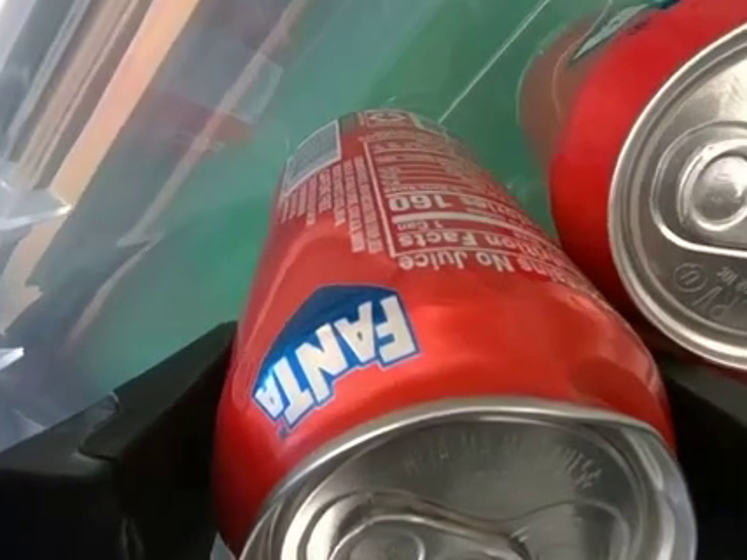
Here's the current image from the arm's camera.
For alignment with the red Fanta can at (420, 333), how should the TCP move across and up or down in its own frame?
Answer:
left by 0.005 m, up by 0.027 m
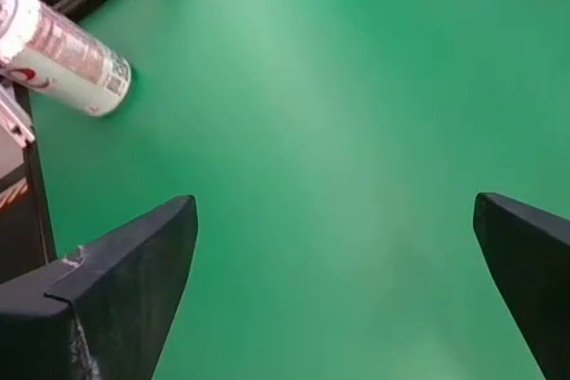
For alignment with the silver-white can at (44, 38), how should the TCP move across and up or down in its own frame?
Answer:
left by 0.212 m, up by 0.021 m
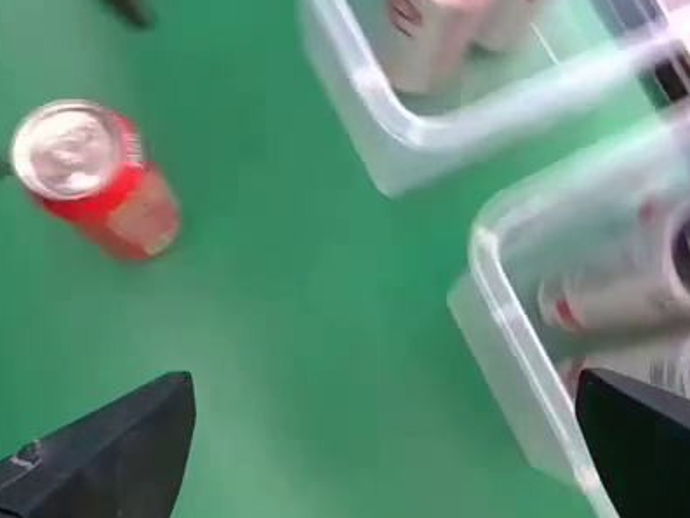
For alignment with the red can at (92, 171), how should the TCP move across and up or down in its own frame?
Answer:
left by 0.139 m, up by 0.019 m
